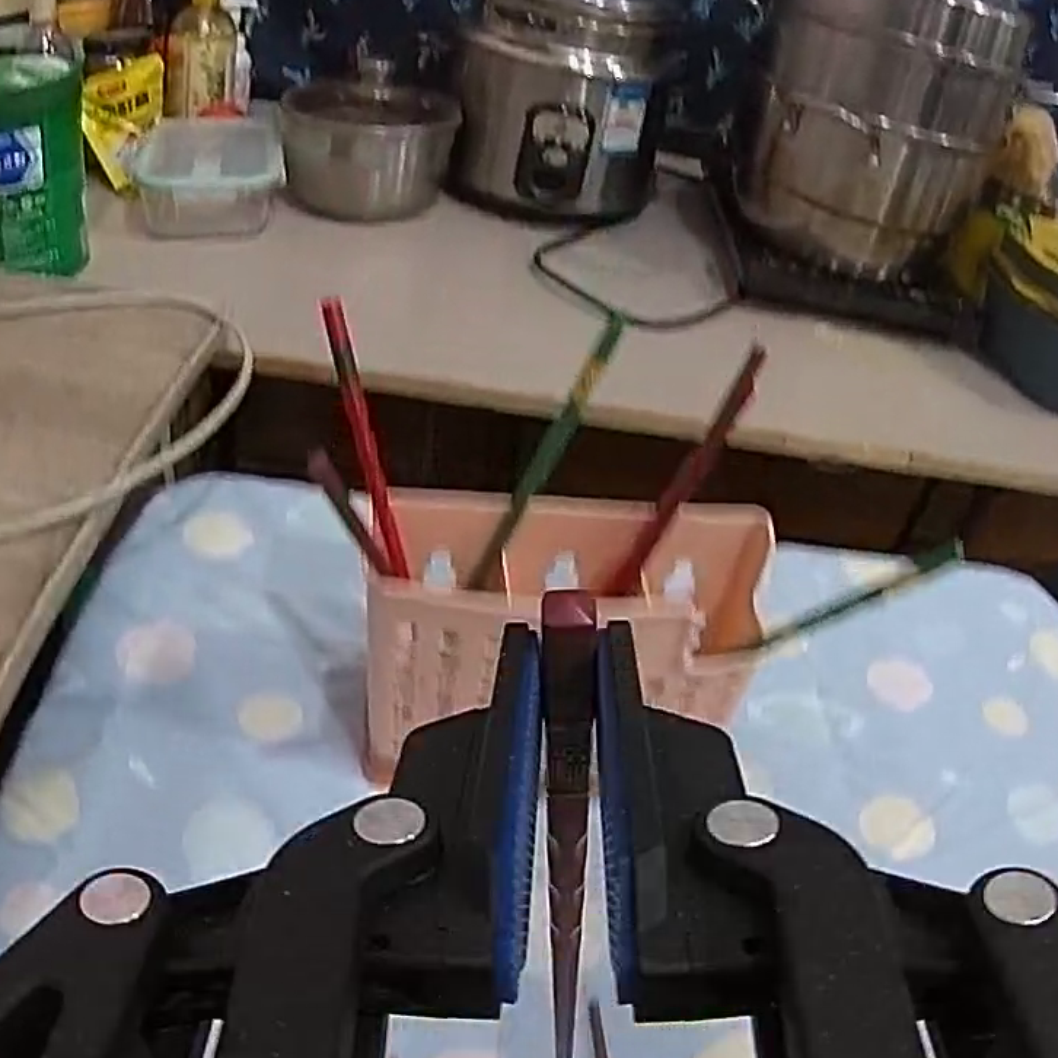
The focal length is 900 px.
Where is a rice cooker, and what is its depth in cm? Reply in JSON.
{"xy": [567, 56], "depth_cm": 85.5}
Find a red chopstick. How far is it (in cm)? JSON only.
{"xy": [332, 314], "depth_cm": 37.0}
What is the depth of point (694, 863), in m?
0.073
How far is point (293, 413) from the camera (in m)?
0.730
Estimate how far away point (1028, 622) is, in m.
0.610
